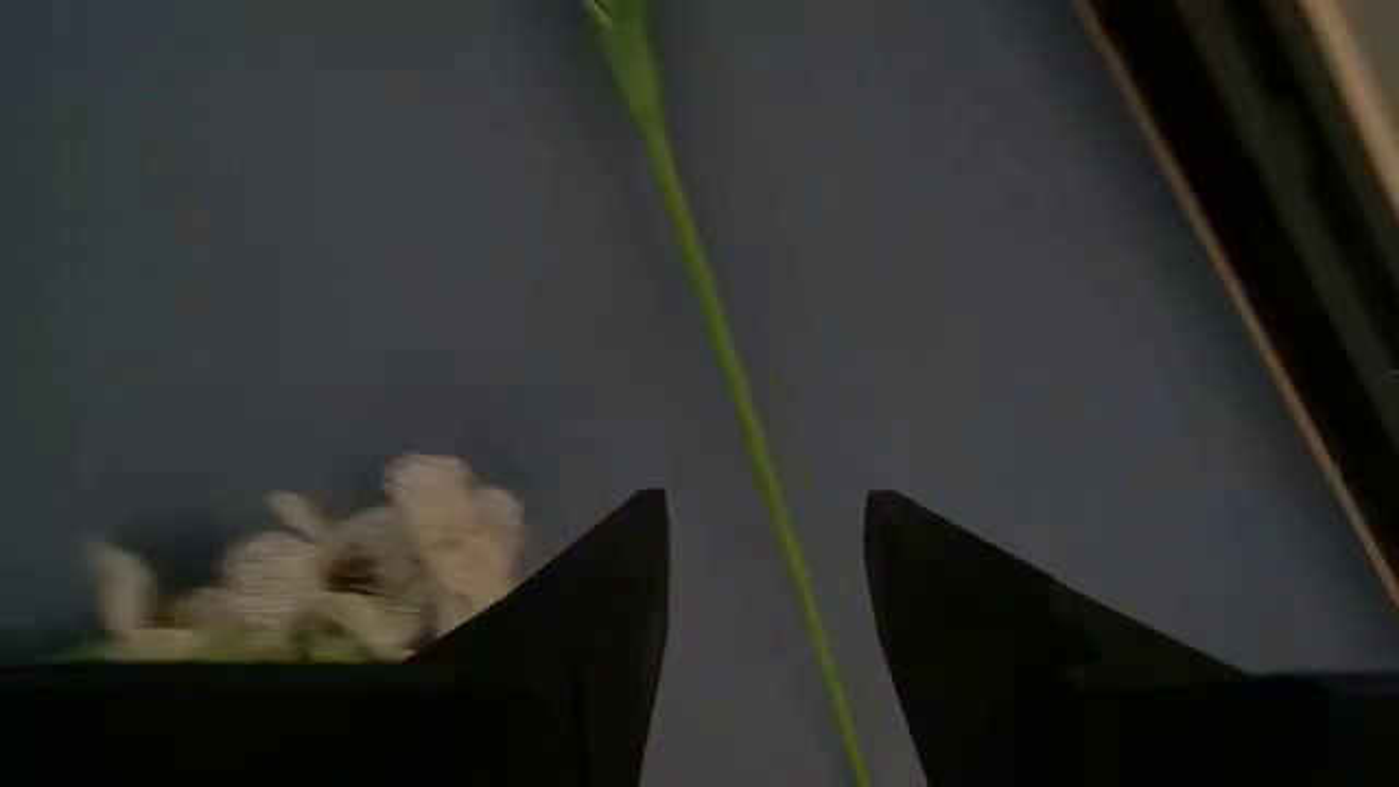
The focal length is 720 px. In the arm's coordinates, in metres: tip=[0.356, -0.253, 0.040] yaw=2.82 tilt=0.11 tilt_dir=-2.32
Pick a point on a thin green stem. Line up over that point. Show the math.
Thin green stem: pixel (729, 361)
Spot straight below the gripper: (748, 439)
Offset right in the picture ≈ -0.004 m
Offset up in the picture ≈ 0.016 m
Picture right, in the arm's axes = (cos(yaw), sin(yaw)) = (cos(2.82), sin(2.82)) = (-0.949, 0.316)
Picture up, in the arm's axes = (-sin(yaw), cos(yaw)) = (-0.316, -0.949)
Move = offset right × picture right + offset up × picture up = -0.004 × (-0.949, 0.316) + 0.016 × (-0.316, -0.949) = (-0.001, -0.016) m
Target = tip + move = (0.356, -0.253) + (-0.001, -0.016) = (0.355, -0.269) m
Distance to move = √((-0.001)² + (-0.016)²) = 0.016 m
Lined up already (within 0.02 m)? 0.016 < 0.02, so yes
